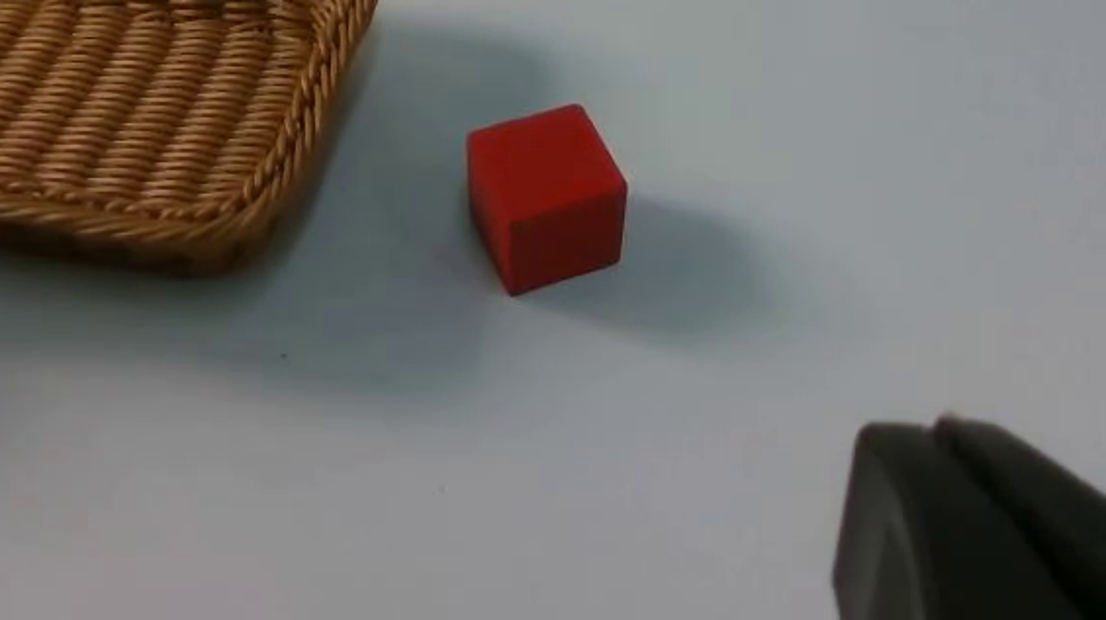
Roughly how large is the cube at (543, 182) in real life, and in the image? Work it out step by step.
True size ≈ 6.7 cm
Endpoints: (523, 117), (573, 276)
Size in pixels = √((573 - 523)² + (276 - 117)²) = 167 px
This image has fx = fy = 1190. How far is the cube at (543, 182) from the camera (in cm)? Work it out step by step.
Distance = focal length × true size / size in pixels = 1190 × 6.7 / 167 = 47.7 cm
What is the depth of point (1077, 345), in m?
0.46
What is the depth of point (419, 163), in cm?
52.7
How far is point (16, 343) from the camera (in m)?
0.47
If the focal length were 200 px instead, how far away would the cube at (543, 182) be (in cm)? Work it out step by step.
Distance = focal length × true size / size in pixels = 200 × 6.7 / 167 = 8.0 cm
